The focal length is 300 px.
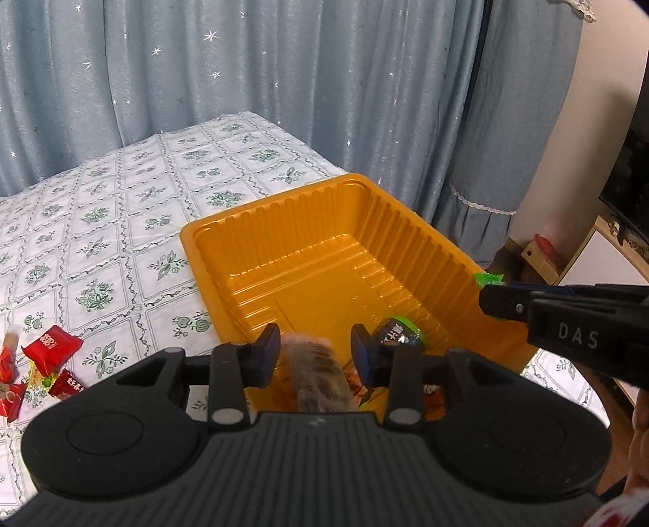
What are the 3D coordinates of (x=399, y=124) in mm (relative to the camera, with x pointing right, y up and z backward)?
(342, 545, -1133)

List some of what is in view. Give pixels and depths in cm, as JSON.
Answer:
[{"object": "flowered tabletop", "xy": [122, 194], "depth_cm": 42.3}]

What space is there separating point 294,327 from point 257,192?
0.749 feet

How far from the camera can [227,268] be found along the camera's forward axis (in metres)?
0.31

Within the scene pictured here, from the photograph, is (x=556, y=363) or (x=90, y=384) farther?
(x=556, y=363)

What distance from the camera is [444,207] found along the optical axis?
132.4 centimetres

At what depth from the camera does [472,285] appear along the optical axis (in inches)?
9.63

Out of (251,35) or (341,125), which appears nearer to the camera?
(251,35)

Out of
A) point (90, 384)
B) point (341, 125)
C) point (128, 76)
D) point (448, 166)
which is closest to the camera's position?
point (90, 384)

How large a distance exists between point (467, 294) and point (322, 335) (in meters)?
0.14

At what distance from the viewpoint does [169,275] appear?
0.31 m

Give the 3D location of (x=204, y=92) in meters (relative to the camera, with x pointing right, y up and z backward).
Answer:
(-0.276, 0.406, -0.634)

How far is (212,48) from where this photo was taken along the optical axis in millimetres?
561

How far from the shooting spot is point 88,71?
1.358 feet

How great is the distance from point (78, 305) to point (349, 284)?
0.31m

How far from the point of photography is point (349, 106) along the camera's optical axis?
2.762 ft

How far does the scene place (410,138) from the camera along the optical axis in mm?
1163

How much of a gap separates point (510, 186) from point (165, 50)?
1313mm
